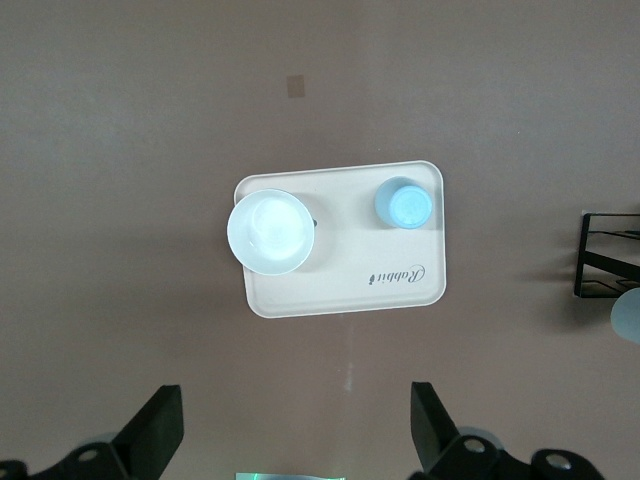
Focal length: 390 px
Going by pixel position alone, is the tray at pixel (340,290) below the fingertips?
no

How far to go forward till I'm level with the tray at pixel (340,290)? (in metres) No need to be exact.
0.44

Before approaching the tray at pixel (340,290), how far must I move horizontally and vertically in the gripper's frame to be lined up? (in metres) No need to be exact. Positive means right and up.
0.04, -0.05

